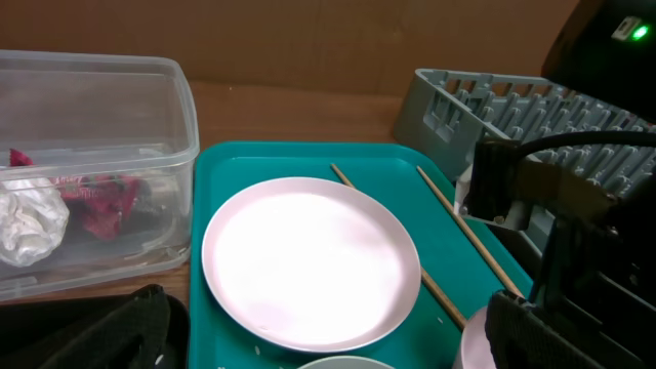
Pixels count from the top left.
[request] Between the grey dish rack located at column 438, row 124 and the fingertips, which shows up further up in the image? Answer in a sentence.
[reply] In the image, the grey dish rack located at column 438, row 124 appears further up.
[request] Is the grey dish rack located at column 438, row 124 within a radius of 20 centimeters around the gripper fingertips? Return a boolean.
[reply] False
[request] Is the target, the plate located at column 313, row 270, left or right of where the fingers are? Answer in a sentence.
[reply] With the gripper as reference, the plate located at column 313, row 270 sits to the left.
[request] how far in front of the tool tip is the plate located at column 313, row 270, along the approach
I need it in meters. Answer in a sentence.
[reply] In the pointing direction, the distance still to close between the jaws and the plate located at column 313, row 270 is 0.154 meters.
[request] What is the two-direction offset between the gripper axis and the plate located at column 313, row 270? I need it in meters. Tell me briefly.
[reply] Move 0.013 meters left and 0.119 meters down.
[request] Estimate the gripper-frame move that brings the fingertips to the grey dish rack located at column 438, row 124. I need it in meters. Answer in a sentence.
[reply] Move the gripper 0.146 meters right, 0.050 meters down and 0.363 meters forward.
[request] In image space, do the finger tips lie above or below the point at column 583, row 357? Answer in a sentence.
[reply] In the image, the finger tips are above the point at column 583, row 357.
